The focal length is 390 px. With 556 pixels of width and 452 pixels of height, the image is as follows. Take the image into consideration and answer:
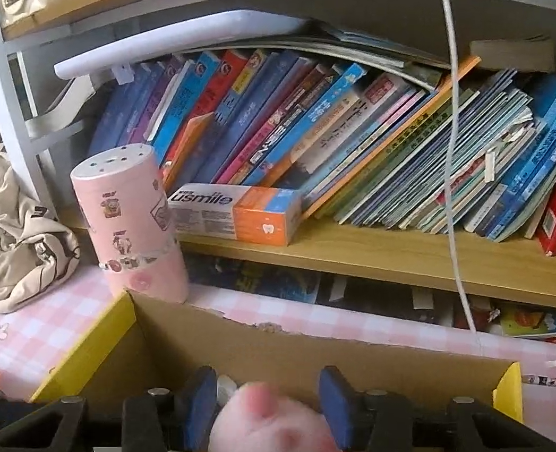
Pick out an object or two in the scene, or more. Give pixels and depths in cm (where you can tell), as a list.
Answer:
- pink plush toy (274, 437)
- cardboard box (279, 347): 21.6 cm
- pink canister (130, 225): 33.8 cm

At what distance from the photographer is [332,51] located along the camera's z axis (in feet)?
1.144

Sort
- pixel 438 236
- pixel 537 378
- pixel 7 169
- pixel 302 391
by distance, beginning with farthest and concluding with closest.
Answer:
pixel 7 169, pixel 438 236, pixel 537 378, pixel 302 391

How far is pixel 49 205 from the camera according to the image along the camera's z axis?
491 millimetres

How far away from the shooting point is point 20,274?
442 mm

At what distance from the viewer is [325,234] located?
0.425m

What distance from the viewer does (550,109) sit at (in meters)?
0.308

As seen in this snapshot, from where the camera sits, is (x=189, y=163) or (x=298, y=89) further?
(x=189, y=163)

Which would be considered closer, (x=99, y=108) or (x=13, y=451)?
(x=13, y=451)

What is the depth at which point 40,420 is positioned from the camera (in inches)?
2.66

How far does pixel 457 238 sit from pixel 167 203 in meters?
0.303

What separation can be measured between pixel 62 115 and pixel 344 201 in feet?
1.198

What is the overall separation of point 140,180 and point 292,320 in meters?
0.193

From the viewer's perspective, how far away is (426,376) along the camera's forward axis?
189 mm

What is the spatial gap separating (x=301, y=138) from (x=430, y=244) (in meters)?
0.173

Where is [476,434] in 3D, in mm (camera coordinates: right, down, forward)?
(42, 41, 66)

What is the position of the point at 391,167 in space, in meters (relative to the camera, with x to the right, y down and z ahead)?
(0.114, -0.061, 0.388)

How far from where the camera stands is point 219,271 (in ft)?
1.543
